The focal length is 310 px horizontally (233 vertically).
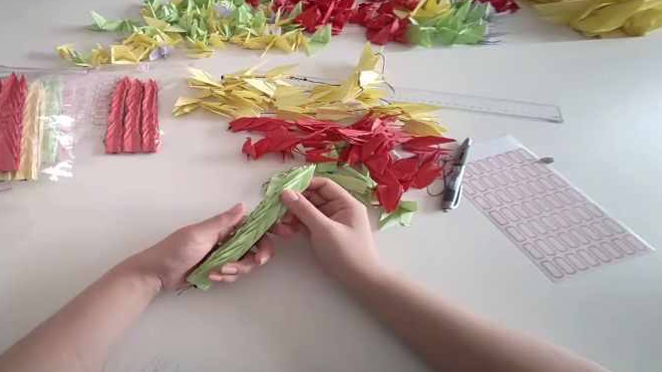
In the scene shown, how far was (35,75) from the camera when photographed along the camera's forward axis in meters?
0.308

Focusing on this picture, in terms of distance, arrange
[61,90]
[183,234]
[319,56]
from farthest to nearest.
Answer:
[319,56] → [61,90] → [183,234]

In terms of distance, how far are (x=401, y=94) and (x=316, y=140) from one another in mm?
194

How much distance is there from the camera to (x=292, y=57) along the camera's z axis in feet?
1.732

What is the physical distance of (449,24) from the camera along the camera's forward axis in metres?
0.616

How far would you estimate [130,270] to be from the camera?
0.233 meters

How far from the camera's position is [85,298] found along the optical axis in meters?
0.213

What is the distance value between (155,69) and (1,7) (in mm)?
441

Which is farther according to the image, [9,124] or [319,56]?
[319,56]

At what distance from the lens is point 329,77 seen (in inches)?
20.01

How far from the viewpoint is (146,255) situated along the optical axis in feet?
0.776

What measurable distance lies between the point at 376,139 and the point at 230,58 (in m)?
0.288

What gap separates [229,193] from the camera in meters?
0.349

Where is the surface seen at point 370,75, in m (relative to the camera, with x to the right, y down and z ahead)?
(0.046, -0.187, 0.458)

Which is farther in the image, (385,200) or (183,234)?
(385,200)

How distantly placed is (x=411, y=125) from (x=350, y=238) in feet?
0.818

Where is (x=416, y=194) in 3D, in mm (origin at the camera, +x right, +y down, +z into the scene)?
(88, 13, 430)

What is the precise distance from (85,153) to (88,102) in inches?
4.48

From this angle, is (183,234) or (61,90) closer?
(183,234)

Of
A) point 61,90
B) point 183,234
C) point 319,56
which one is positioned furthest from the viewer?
point 319,56

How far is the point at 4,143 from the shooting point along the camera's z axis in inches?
9.69

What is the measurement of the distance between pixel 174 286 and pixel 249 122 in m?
0.270

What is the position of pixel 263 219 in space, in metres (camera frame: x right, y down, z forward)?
(-0.059, 0.042, 0.297)
